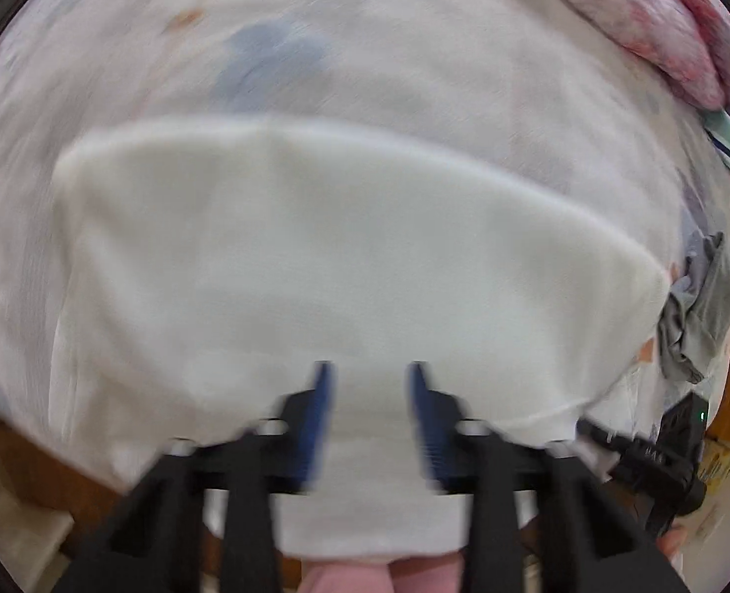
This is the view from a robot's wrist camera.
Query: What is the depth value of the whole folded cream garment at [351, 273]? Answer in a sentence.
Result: The distance from the camera to the whole folded cream garment at [351, 273] is 18.0 cm.
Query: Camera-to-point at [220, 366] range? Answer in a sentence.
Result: The distance between the lens and the point at [220, 366] is 17.0 cm.
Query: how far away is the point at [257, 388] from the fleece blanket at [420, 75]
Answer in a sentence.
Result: The distance of the fleece blanket at [420, 75] from the point at [257, 388] is about 24.1 cm.
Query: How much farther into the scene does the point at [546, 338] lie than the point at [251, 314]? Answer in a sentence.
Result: Seen from the camera, the point at [546, 338] lies further off than the point at [251, 314] by about 3.1 cm.
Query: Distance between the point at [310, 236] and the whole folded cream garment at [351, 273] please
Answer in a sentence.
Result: Measured in 3D, the distance from the point at [310, 236] to the whole folded cream garment at [351, 273] is 3.2 cm.
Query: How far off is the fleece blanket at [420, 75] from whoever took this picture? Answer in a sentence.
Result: The fleece blanket at [420, 75] has a depth from the camera of 17.3 cm.
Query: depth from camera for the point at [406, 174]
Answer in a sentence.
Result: The image puts the point at [406, 174] at a depth of 18.3 cm.
